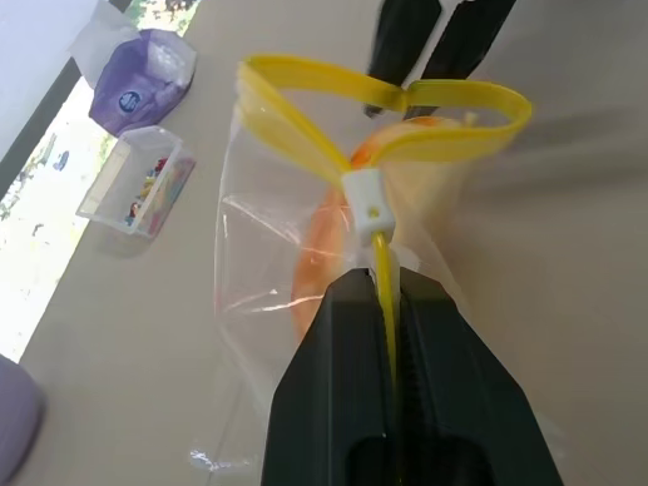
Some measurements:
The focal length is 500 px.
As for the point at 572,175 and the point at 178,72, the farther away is the point at 178,72.
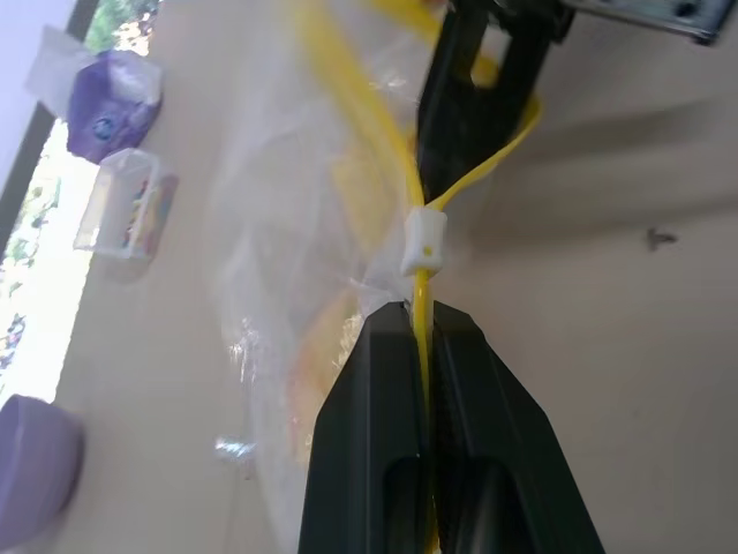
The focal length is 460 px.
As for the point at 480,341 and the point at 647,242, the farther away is the point at 647,242.
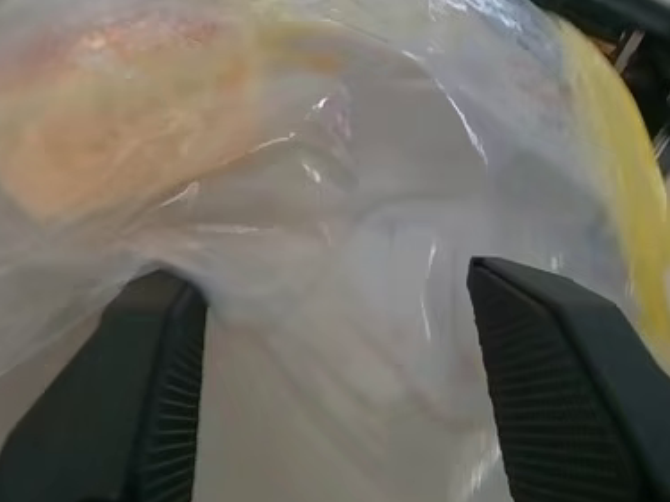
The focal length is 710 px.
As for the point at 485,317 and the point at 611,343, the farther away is the point at 485,317.
